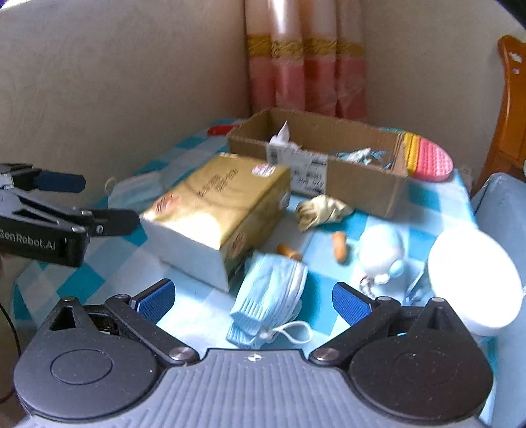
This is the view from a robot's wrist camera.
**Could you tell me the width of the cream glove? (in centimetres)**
3.0 centimeters

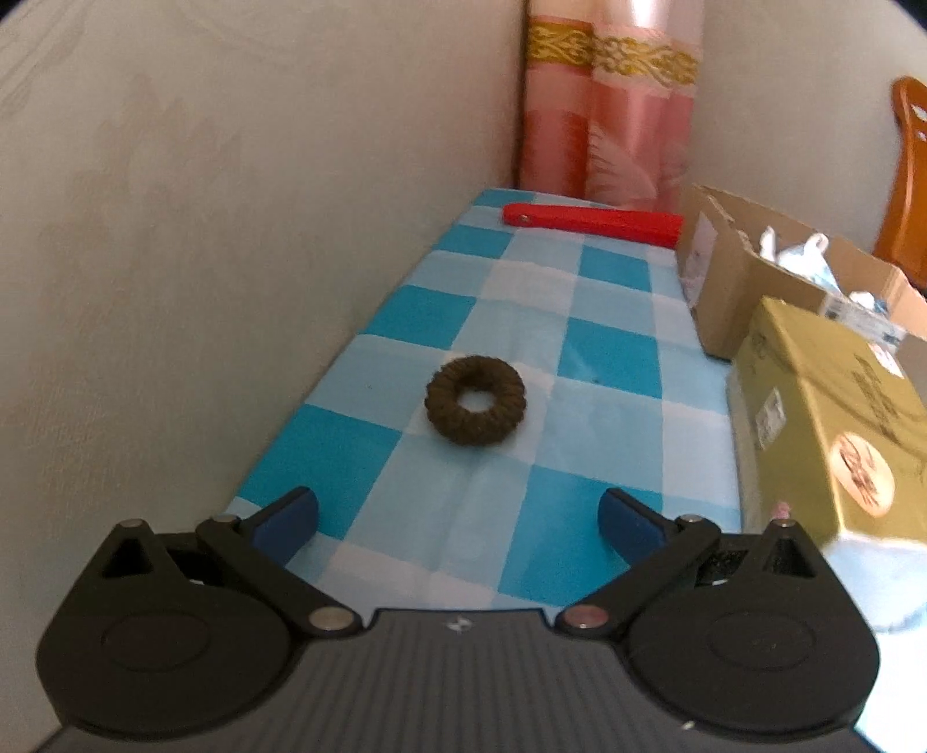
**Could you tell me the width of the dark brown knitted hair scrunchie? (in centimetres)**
4.2 centimeters

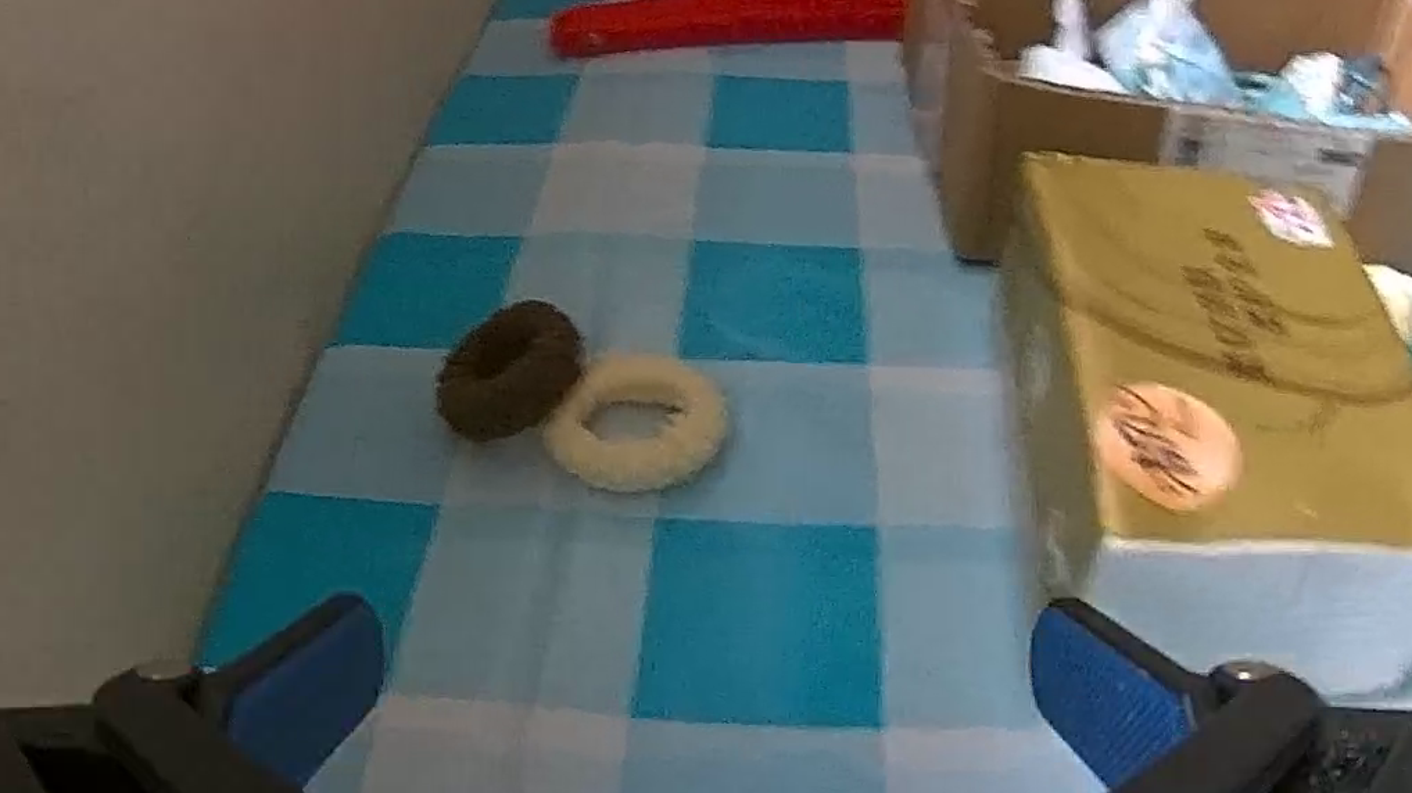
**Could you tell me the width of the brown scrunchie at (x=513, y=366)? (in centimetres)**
4.2 centimeters

